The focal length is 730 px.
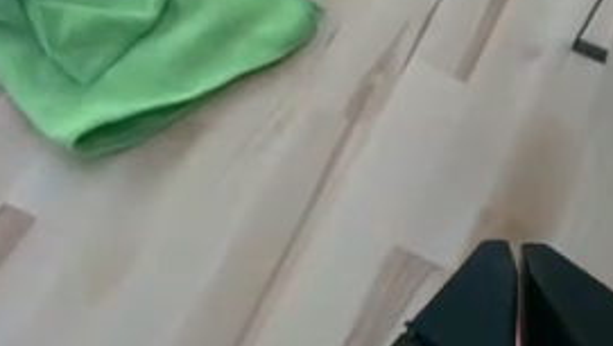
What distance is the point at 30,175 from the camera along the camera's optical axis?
0.486 metres

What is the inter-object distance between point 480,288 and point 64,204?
1.399 ft

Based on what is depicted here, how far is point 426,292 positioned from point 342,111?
13.3 centimetres

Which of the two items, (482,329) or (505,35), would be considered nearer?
(482,329)

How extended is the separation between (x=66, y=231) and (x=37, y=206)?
2.5 centimetres

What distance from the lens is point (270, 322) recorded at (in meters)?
0.449

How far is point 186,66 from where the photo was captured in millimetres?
502

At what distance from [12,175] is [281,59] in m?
0.179

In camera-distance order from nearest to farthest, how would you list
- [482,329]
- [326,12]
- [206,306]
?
1. [482,329]
2. [206,306]
3. [326,12]

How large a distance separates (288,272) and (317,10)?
0.187 m

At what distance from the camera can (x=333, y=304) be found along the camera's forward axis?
0.451 metres

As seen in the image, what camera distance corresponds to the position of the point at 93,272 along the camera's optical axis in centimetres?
46.3

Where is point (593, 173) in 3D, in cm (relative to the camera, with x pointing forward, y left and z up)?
(32.1, -13.2, 0.0)

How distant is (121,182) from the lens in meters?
0.483

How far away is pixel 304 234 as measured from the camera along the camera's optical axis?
0.468 metres

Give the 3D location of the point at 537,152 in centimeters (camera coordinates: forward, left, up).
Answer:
(48.3, -15.8, 1.4)

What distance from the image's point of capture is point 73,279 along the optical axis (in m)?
0.462

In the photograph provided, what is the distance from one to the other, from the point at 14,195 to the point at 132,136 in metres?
0.075

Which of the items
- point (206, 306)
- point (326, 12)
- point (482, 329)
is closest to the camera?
point (482, 329)

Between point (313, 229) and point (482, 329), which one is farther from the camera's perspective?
point (313, 229)

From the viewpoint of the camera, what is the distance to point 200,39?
1.657 ft

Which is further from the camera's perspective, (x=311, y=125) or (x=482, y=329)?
(x=311, y=125)

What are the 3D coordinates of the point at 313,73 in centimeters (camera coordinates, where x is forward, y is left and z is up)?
(50.8, -0.6, 6.8)
